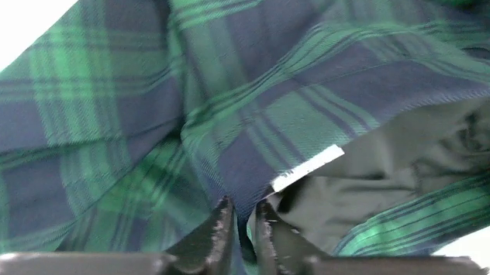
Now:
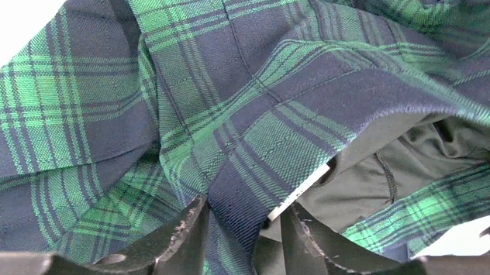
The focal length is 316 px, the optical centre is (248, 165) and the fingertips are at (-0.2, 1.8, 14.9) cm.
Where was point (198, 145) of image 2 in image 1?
[220, 121]
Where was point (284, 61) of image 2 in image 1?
[312, 49]
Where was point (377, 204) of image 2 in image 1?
[402, 195]
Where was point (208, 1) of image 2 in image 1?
out of view
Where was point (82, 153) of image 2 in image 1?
[111, 127]
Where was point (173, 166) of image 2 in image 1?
[194, 138]
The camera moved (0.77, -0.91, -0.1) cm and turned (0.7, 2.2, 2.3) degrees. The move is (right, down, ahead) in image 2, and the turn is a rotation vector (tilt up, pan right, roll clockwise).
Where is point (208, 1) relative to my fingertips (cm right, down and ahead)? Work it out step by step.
Same point in image 1: out of view, so can't triangulate
Depth ≈ 18.0 cm
Right of the camera ≈ -2.3 cm
Down from the camera ≈ -9.5 cm
Offset = (right, down, depth) - fingertips = (-2.3, -9.5, 18.0) - (-0.2, 1.8, 14.9) = (-2.1, -11.3, 3.1) cm
Is that point where the fingertips would close? no
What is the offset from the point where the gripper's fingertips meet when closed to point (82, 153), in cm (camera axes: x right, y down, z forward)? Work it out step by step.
Same point in image 1: (111, 127)
Lens distortion: small
Without the rotation = (111, 127) rotated by (-0.7, -2.2, -2.3) degrees = (95, 136)
Disparity in y = 136 - 153 = -17 px
Pixels from centre = 136 - 165 = -29 px
Depth = (focal length * move down - pixels from centre * move ahead) / disparity = (316 * (-0.91) - (-29) * (-0.1)) / (-17) = (-287.56 - 2.9) / (-17) = -290.46 / (-17) = 17.1 cm
Right of the camera = (x - centre x) * depth / focal length = (82 - 248) * 17.1 / 316 = -9.0 cm
Down from the camera = (y - centre y) * depth / focal length = (153 - 165) * 17.1 / 316 = -0.6 cm
Offset = (right, down, depth) - fingertips = (-9.0, -0.6, 17.1) - (-0.2, 1.8, 14.9) = (-8.8, -2.4, 2.2) cm
Is that point where the fingertips would close? no
